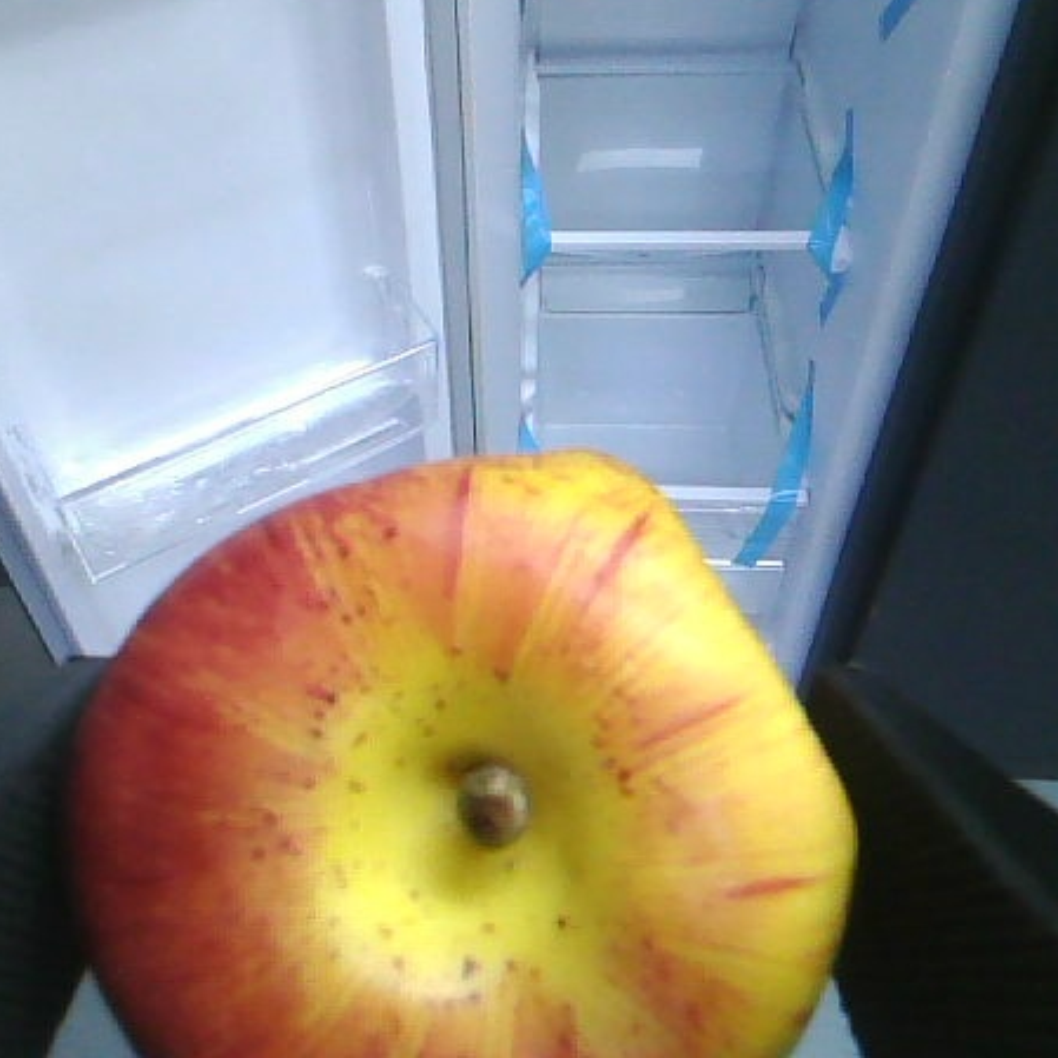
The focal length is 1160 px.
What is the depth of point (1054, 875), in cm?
7.9
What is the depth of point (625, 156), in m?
1.373
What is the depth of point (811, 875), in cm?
9.1
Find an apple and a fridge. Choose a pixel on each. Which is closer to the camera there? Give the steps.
Apple: at (453, 774), depth: about 9.8 cm
Fridge: at (217, 222), depth: about 72.0 cm
Depths: 9.8 < 72.0
Closer: apple
